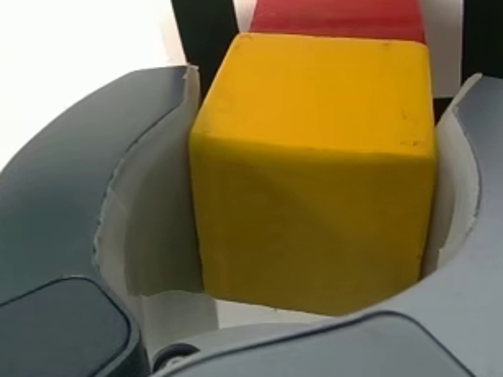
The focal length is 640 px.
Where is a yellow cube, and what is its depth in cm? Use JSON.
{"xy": [312, 136], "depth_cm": 10.3}
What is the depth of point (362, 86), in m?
0.11
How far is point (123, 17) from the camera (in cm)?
19.1
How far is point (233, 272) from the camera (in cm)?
11.8
